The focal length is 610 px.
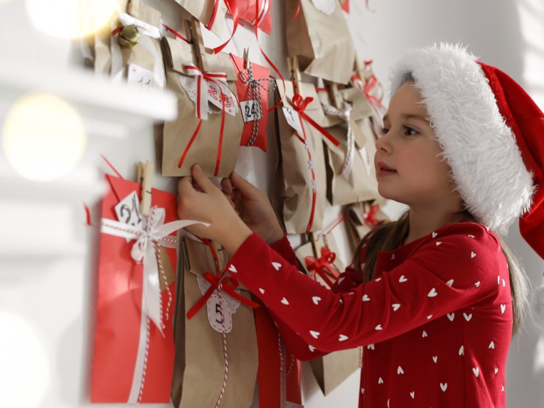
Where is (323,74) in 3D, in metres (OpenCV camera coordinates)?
(0.10, -0.25, 1.19)

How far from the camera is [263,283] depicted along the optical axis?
88cm

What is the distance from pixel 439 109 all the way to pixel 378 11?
55 centimetres

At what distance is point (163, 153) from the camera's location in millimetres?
847

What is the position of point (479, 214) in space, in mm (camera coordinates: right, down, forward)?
(353, 18, 1028)

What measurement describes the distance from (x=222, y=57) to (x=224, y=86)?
52 mm

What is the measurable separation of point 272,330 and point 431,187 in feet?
1.20

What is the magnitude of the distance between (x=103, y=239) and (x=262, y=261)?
23 centimetres

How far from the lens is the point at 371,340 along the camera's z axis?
0.89 metres

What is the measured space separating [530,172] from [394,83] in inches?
11.6

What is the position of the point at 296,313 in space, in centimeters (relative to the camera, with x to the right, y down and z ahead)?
(3, 16, 88)

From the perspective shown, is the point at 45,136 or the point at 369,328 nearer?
the point at 45,136

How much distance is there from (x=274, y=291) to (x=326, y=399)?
1.43ft

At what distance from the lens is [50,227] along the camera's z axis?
2.34 feet

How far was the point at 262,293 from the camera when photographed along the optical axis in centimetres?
89

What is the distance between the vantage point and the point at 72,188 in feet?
2.43

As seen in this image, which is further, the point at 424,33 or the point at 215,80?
the point at 424,33

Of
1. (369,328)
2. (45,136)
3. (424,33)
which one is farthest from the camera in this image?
(424,33)

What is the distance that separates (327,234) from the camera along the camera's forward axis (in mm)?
1237

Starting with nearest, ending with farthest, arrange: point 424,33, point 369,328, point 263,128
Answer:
point 369,328
point 263,128
point 424,33

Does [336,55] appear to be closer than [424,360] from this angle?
No

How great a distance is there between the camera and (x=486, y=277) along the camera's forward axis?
93 centimetres

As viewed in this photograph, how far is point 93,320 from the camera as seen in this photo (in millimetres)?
760
